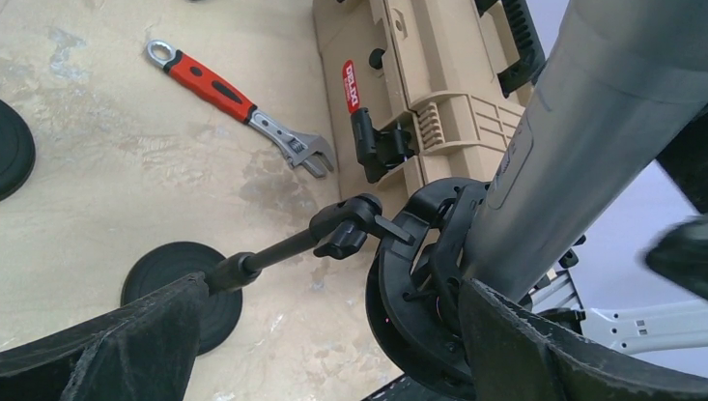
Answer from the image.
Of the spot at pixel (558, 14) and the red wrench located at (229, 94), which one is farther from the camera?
the spot at pixel (558, 14)
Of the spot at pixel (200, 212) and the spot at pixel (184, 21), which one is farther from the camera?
the spot at pixel (184, 21)
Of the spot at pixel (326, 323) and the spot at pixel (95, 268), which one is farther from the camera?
the spot at pixel (326, 323)
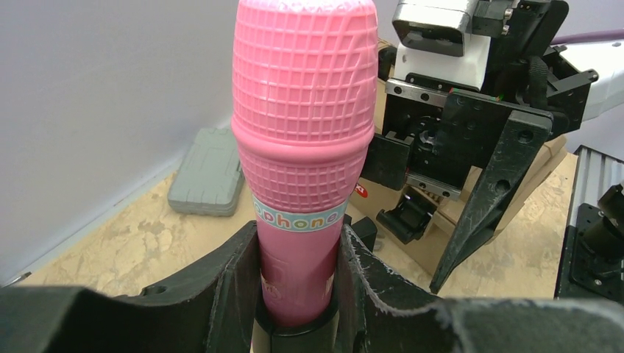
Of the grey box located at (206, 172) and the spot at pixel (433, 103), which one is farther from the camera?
the grey box located at (206, 172)
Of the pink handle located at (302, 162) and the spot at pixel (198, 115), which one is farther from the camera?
the spot at pixel (198, 115)
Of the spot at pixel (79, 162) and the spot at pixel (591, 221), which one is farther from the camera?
the spot at pixel (591, 221)
